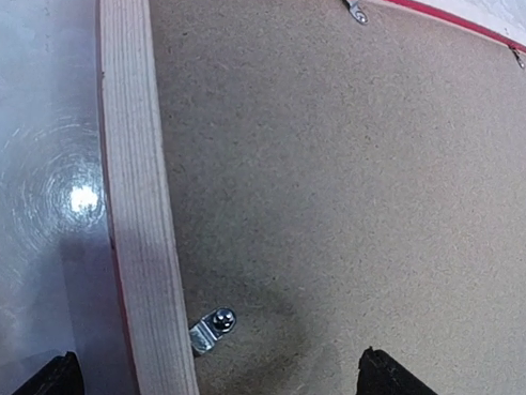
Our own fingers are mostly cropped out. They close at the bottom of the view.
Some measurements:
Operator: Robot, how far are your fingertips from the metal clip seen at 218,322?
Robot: 0.6 inches
